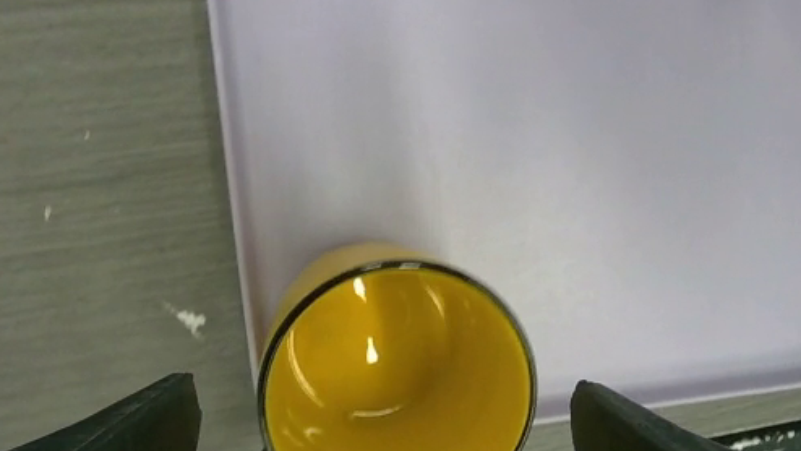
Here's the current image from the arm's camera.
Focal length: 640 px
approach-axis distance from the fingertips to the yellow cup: 7.7 cm
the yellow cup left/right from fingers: Right by 0.4 cm
